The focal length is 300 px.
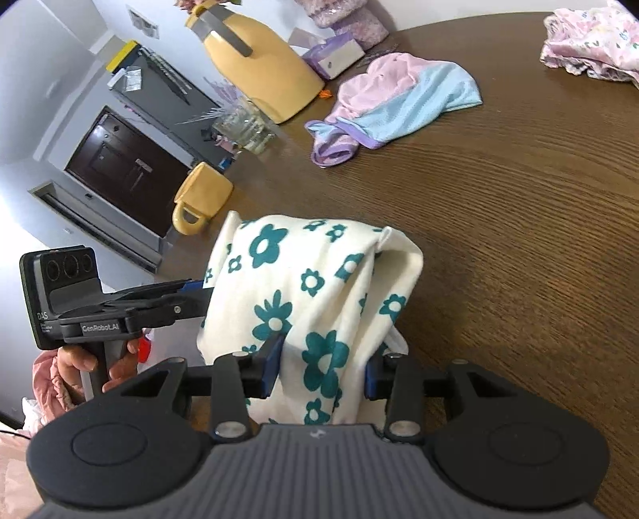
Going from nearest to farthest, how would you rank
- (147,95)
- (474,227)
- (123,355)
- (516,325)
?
(516,325)
(474,227)
(123,355)
(147,95)

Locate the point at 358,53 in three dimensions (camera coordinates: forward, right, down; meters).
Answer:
(0.486, 0.074, -0.442)

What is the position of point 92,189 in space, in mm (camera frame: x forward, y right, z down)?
(3137, -3224, -1126)

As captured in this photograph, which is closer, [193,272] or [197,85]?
[193,272]

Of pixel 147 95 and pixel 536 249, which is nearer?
pixel 536 249

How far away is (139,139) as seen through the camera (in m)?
3.206

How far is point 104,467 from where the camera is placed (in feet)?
0.113

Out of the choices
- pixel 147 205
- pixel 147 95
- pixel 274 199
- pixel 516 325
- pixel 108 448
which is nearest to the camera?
pixel 108 448

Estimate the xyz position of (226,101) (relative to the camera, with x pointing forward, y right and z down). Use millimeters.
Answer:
(2036, -774, -1363)

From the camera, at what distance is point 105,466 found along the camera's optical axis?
0.115 ft

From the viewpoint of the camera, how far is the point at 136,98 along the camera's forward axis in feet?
7.046

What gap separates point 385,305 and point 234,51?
537 millimetres

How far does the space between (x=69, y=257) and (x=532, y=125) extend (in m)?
0.416

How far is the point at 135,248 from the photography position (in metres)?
3.502

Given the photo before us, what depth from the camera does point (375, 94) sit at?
29.9 centimetres

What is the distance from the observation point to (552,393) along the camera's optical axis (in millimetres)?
99

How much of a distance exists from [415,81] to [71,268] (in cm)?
39.8

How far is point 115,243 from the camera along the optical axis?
317.8cm

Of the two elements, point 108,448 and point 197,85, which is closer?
point 108,448

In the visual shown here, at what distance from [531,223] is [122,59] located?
3467 mm

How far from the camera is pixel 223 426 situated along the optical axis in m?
0.055

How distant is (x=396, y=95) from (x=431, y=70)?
0.052 meters

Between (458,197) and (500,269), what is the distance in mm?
67
